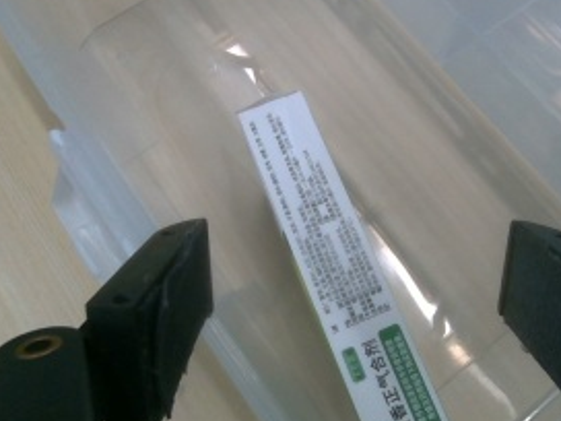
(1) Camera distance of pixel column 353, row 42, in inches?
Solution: Around 11.5 in.
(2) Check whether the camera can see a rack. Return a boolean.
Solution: false
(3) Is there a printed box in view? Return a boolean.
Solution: true
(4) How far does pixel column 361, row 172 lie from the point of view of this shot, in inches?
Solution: I'd estimate 10.6 in.
